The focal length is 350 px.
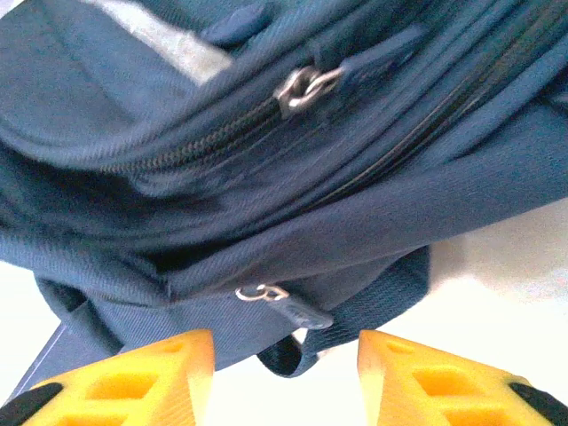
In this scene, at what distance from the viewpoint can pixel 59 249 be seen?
0.08 m

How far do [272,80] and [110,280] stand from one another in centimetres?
5.8

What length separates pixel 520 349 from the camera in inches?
5.57

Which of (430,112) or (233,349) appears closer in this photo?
(430,112)

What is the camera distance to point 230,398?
207 millimetres

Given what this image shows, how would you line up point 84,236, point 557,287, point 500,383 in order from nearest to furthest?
point 500,383
point 84,236
point 557,287

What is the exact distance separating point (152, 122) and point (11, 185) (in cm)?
4.3

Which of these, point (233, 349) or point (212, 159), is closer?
point (212, 159)

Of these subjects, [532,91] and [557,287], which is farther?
[557,287]

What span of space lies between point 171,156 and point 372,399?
74mm

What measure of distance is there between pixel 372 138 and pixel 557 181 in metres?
0.06

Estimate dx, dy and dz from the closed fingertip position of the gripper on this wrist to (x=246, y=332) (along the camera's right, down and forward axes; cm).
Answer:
(-1.6, 1.1, 4.5)

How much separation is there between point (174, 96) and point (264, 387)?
0.17 m

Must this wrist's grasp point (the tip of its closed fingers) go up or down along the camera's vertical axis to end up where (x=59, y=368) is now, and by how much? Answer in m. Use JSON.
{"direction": "down", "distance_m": 0.091}

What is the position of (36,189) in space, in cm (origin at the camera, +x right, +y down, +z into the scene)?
(-6.4, -0.7, 8.9)

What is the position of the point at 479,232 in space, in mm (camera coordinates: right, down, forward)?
(89, 7, 157)

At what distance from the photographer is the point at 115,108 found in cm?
9.4

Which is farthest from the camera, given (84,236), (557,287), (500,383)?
(557,287)

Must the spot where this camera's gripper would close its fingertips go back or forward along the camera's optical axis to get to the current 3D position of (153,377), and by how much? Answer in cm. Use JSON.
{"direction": "back", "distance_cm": 2.4}

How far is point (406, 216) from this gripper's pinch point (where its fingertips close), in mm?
48

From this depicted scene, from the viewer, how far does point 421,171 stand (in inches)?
3.86

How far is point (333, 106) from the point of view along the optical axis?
90mm

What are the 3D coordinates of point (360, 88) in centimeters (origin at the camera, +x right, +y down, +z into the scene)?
(2.0, -3.4, 9.1)

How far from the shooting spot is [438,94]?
0.307 feet

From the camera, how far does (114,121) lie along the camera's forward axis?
3.56 inches

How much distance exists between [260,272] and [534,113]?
9.1 cm

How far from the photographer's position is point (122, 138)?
0.08 metres
